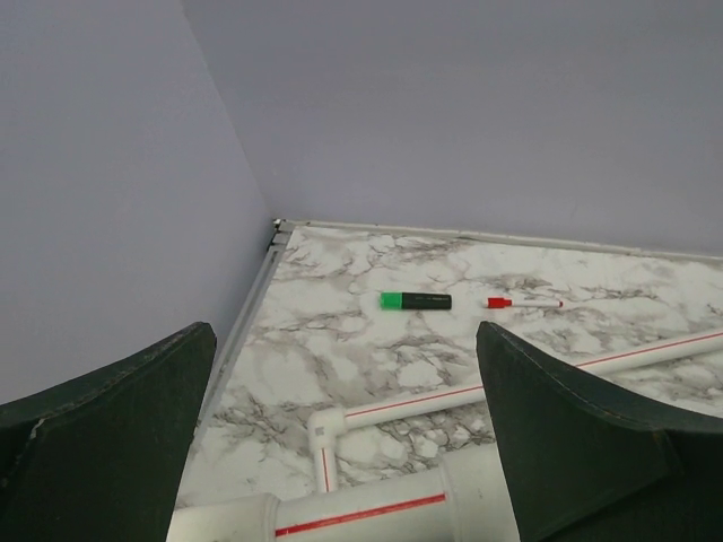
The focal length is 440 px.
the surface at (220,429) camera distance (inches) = 23.0
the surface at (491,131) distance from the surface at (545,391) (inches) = 21.9
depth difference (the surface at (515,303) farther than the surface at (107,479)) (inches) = 21.9
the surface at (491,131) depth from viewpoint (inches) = 23.1
